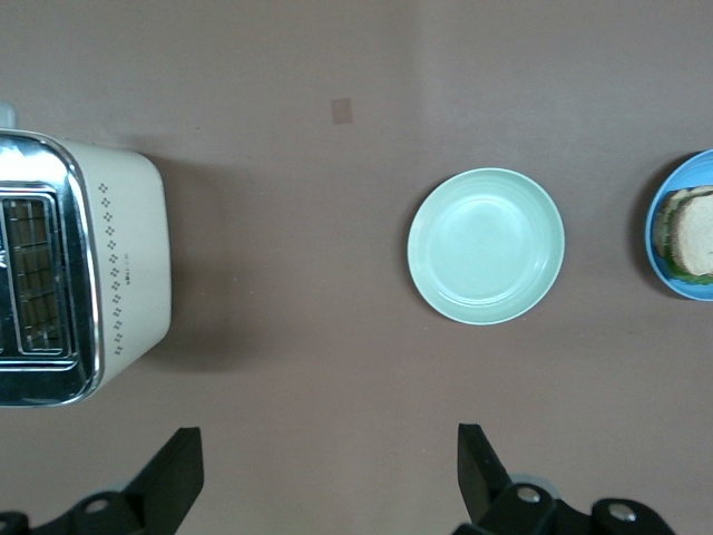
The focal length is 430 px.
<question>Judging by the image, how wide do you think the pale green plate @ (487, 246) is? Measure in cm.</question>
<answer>roughly 20.1cm</answer>
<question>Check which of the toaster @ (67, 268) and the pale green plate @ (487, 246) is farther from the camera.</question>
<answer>The pale green plate, it's more distant.</answer>
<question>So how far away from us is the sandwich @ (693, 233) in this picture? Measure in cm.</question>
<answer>It's about 53.4cm away.</answer>
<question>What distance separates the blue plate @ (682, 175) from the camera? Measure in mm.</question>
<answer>The camera is 546mm from the blue plate @ (682, 175).</answer>
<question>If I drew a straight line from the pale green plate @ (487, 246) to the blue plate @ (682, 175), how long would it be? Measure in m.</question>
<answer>I get 0.264m.</answer>
